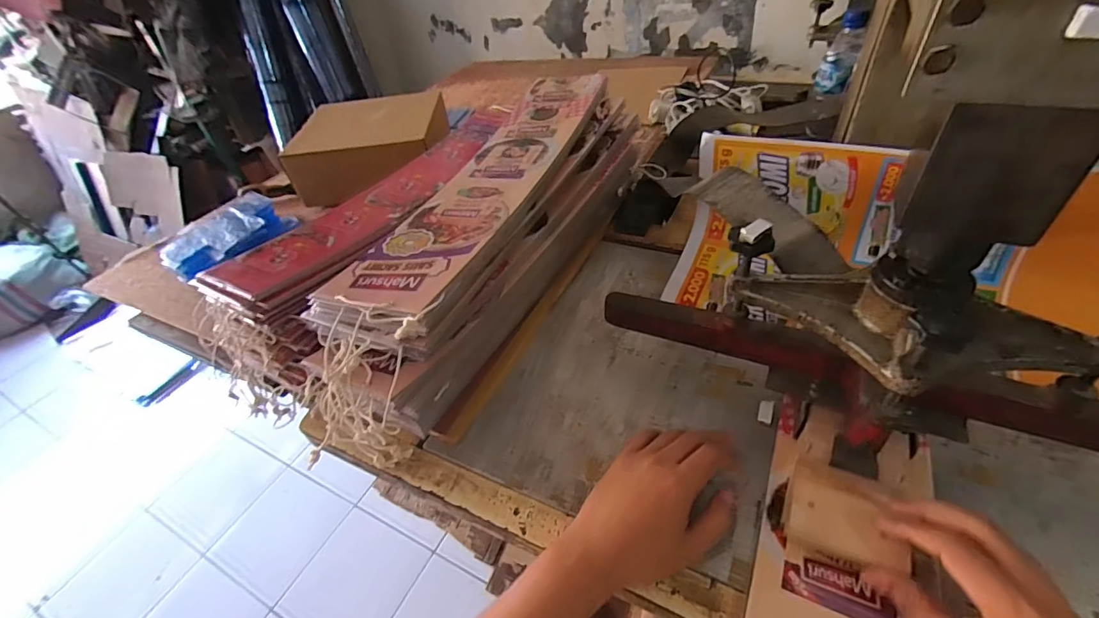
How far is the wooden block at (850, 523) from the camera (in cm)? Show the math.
Edge pixels: (783, 524), (909, 546)
Actual size ≈ 10.0 cm
Apparent size = √((909 − 783)² + (546 − 524)²) = 128 px
Focal length ≈ 460 px
Distance from the camera = focal length × actual size / apparent size = 460 × 10.0 / 128 = 35.9 cm
